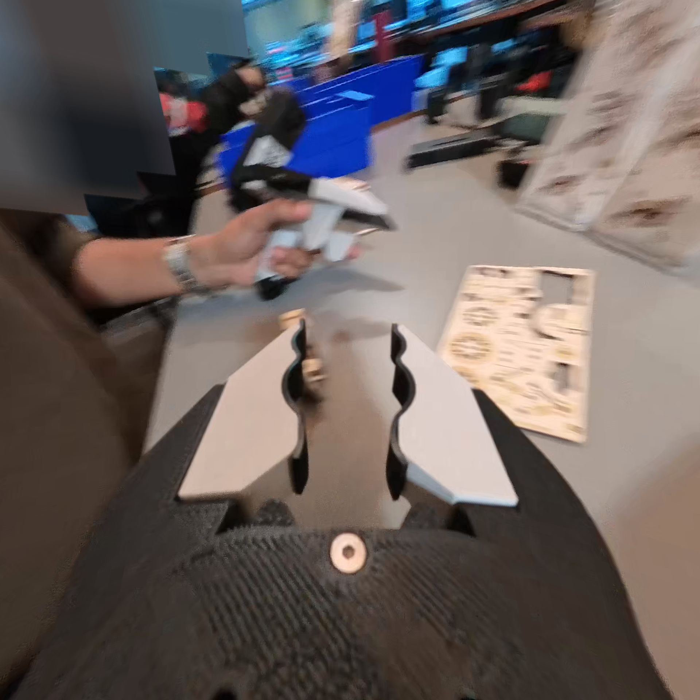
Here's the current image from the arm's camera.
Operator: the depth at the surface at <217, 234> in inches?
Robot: 12.1
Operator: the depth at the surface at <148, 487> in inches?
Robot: 2.5
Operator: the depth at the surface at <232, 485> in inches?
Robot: 2.5
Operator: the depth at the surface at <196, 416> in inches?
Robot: 3.2
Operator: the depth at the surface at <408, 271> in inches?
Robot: 12.5
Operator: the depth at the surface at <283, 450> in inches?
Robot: 2.8
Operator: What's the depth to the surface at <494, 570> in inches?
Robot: 1.9
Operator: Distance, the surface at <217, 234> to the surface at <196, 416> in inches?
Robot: 11.2
